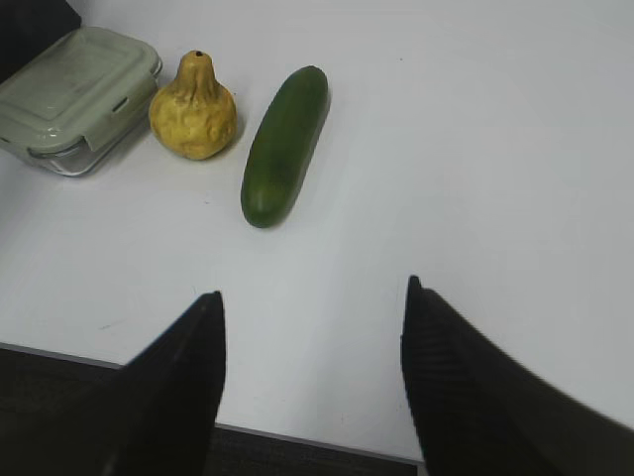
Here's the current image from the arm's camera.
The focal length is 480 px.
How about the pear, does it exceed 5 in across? No.
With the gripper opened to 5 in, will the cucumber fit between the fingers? Yes.
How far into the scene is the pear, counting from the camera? 15.6 in.
